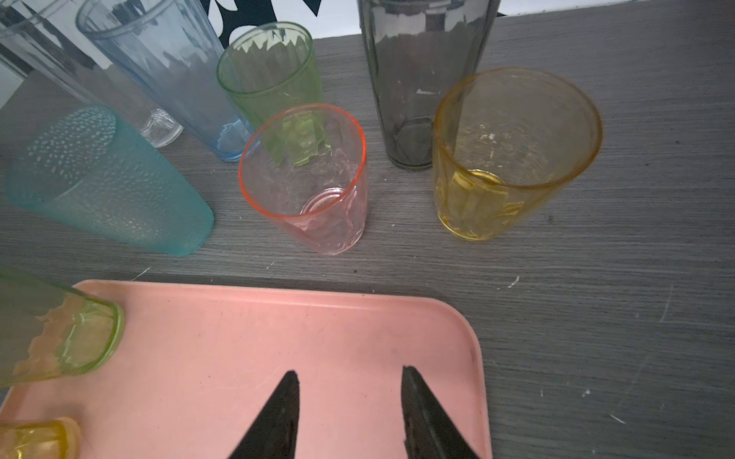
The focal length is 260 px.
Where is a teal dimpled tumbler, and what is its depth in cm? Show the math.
Pixel: (107, 178)
Edge pixels: (96, 233), (135, 130)
Apparent size = √((135 − 96)² + (233 − 130)²) = 110 px
Physical size ≈ 7.4 cm
Distance = focal length × physical size / apparent size = 260 × 7.4 / 110 = 17.5 cm
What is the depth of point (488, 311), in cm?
19.0
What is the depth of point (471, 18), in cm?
13.5
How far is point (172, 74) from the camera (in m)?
0.20
